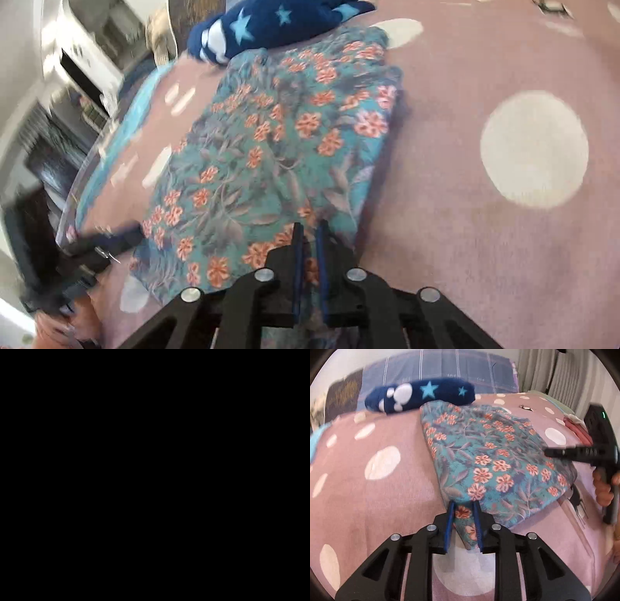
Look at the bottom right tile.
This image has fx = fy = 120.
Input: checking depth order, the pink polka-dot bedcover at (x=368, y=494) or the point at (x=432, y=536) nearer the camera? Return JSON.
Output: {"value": "point at (x=432, y=536)"}
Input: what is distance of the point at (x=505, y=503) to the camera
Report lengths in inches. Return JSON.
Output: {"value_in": 4.4}
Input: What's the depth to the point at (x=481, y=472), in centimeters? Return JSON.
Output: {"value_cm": 12.8}
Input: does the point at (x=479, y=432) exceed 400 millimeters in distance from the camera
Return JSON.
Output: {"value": false}
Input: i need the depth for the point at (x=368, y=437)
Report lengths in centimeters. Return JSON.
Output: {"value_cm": 20.0}
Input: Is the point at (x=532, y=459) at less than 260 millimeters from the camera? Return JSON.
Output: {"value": true}
